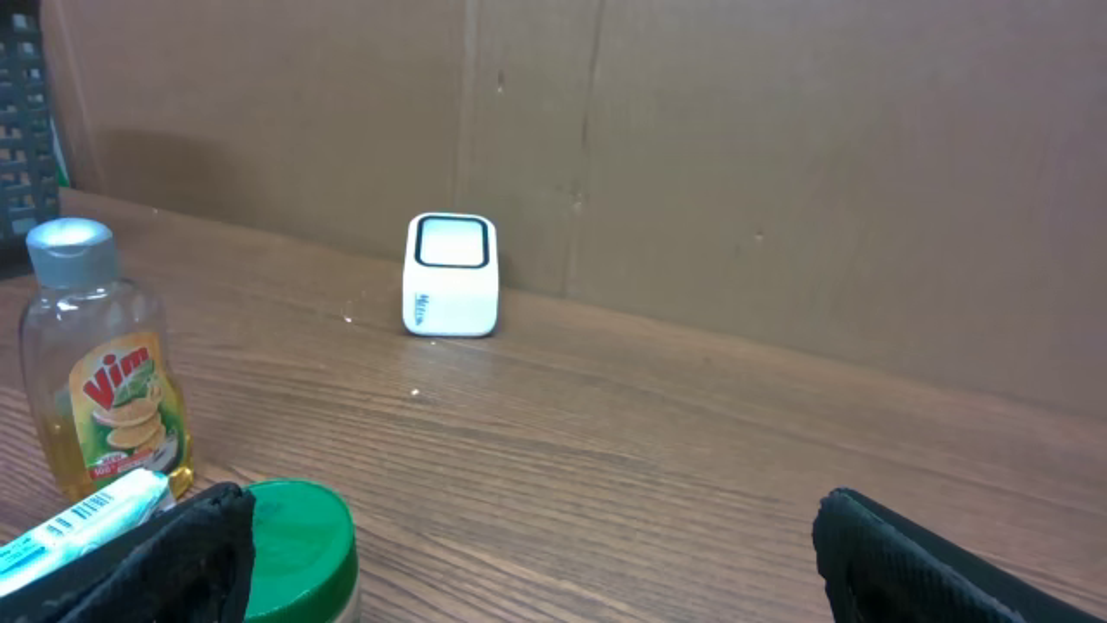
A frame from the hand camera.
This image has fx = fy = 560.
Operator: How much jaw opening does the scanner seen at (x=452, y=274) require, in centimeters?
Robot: Approximately 9.0 cm.
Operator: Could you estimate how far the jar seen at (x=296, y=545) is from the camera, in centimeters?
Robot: About 20.3 cm.
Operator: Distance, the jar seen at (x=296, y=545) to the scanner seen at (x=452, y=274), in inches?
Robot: Roughly 13.6 in in a straight line.
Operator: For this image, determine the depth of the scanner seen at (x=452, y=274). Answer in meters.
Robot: Roughly 0.528 m from the viewpoint.
